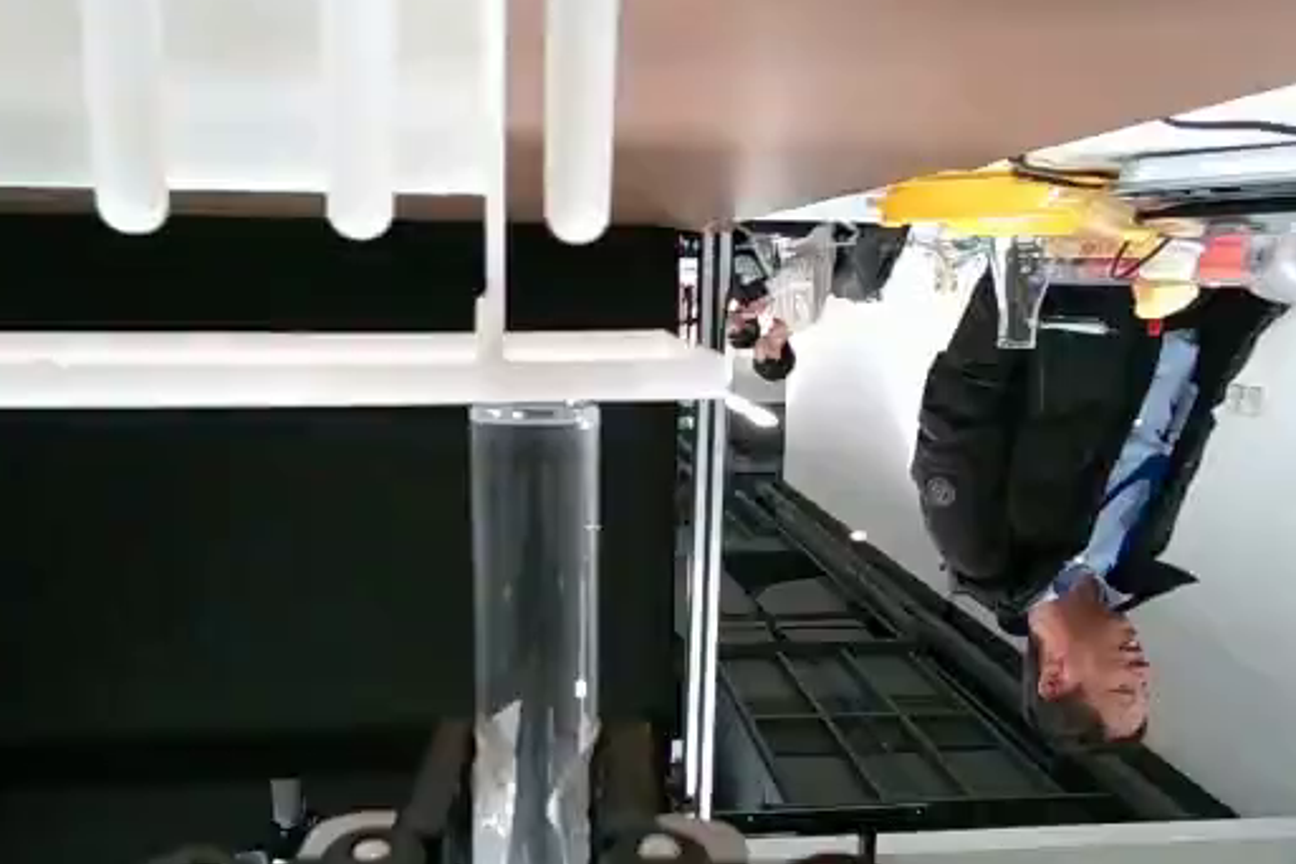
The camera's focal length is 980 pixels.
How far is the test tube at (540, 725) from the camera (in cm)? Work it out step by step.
Real size ≈ 1.8 cm
Edges: (476, 725), (597, 725)
Size in the image = 597 - 476 = 121 px
Depth = focal length * real size / size in the image = 980 * 1.8 / 121 = 14.6 cm
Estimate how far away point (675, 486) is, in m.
1.42
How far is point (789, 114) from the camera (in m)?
0.45
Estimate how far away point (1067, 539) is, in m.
1.40
